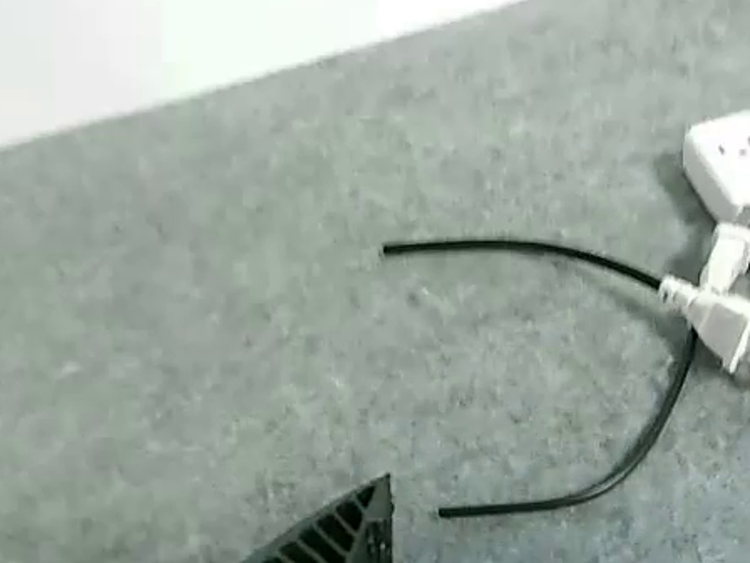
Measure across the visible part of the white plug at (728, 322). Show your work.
Actual span ≈ 2.2 cm
Edges: (720, 358), (736, 295)
Span in pixels = √((736 - 720)² + (358 - 295)²) = 65 px
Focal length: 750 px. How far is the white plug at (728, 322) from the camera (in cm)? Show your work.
Distance from the camera = focal length × actual span / span in pixels = 750 × 2.2 / 65 = 25.4 cm
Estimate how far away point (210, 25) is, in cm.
42.2
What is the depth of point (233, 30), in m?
0.426
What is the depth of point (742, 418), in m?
0.245
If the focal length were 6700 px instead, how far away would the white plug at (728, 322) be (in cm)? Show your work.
Distance from the camera = focal length × actual span / span in pixels = 6700 × 2.2 / 65 = 226.8 cm
